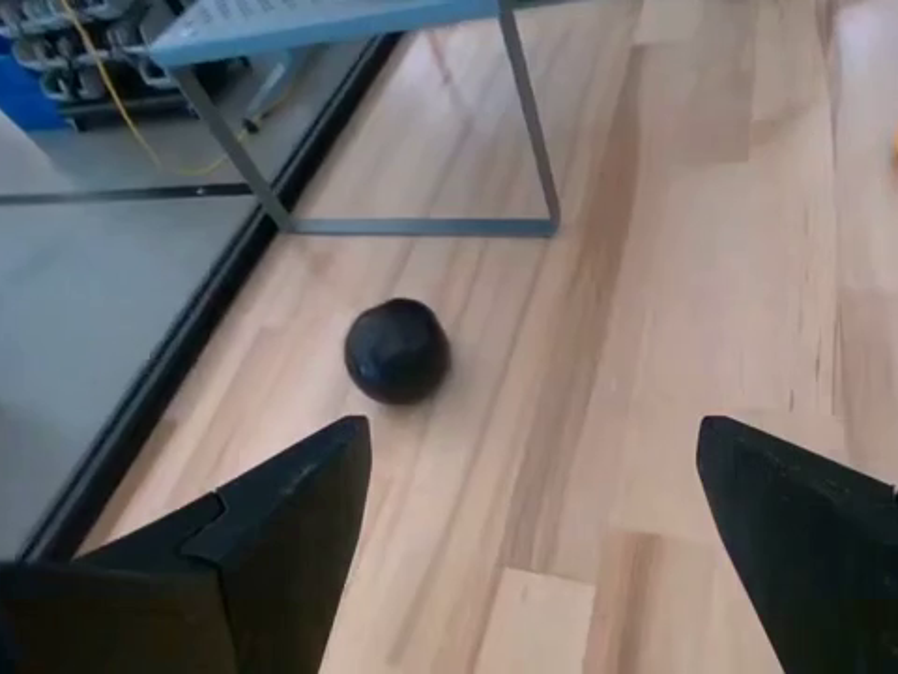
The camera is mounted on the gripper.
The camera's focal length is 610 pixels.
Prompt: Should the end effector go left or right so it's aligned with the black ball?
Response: left

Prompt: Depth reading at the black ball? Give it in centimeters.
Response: 31.0 centimeters

